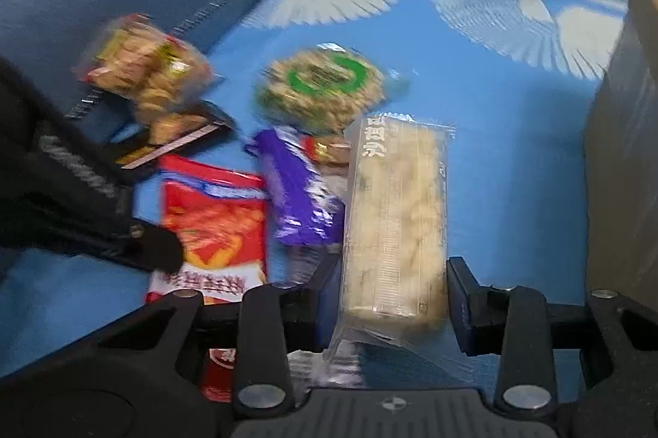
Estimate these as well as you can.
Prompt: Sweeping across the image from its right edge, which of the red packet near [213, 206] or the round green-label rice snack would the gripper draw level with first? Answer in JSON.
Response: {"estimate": "the round green-label rice snack"}

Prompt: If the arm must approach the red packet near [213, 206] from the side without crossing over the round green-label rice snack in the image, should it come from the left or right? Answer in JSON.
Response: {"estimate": "left"}

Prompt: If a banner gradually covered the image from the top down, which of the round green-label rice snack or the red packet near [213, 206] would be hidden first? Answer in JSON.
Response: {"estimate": "the round green-label rice snack"}

